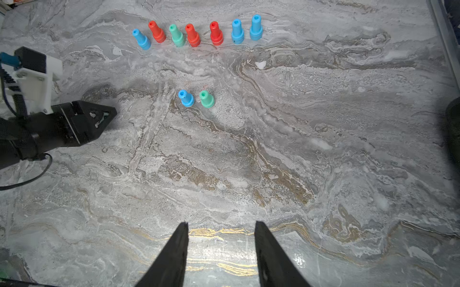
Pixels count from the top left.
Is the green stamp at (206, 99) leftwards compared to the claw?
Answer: yes
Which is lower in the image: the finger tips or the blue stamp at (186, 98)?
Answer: the finger tips
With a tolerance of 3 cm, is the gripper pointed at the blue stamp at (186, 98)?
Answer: no
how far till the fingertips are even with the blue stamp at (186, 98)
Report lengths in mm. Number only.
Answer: 245
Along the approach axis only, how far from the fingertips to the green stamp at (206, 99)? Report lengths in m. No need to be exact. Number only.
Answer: 0.23
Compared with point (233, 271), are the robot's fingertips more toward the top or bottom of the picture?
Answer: top
